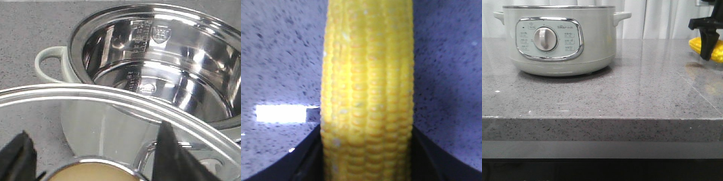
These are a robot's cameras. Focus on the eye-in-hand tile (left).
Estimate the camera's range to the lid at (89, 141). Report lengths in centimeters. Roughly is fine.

34 cm

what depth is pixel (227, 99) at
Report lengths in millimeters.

430 mm

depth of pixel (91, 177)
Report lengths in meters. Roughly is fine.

0.10 m

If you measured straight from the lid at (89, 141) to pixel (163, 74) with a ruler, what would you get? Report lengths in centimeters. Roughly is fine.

20 cm

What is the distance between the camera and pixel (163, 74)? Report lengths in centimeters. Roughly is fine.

49 cm

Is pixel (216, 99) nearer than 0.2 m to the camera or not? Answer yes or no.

No

